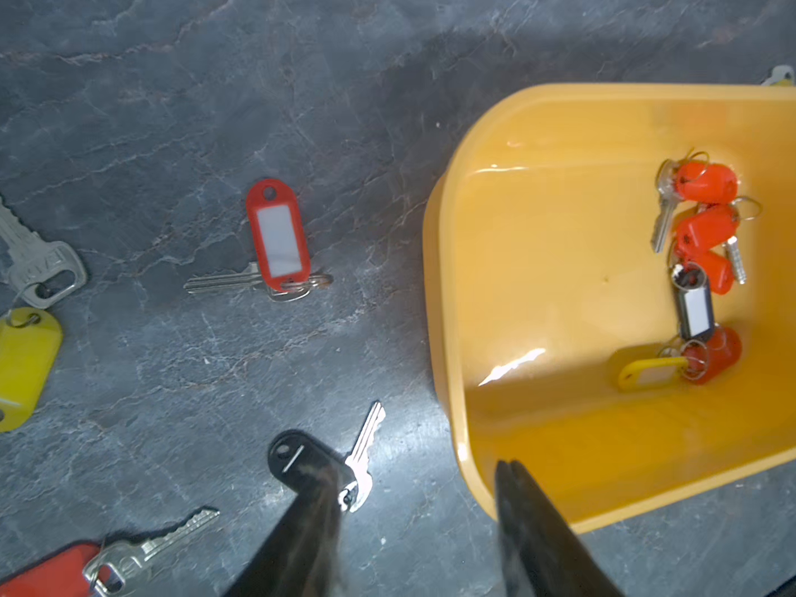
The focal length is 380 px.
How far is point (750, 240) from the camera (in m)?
0.242
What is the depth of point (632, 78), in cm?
22.2
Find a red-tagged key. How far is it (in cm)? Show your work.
Pixel: (274, 216)
Endpoints: (265, 180), (289, 280)
Size in the image = √((289 − 265)² + (280 − 180)²) = 103 px
Real size ≈ 4.4 cm
Distance = focal length × real size / size in the image = 380 × 4.4 / 103 = 16.2 cm
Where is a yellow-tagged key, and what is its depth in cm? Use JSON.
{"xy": [28, 335], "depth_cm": 15.0}
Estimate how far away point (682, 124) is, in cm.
19.0
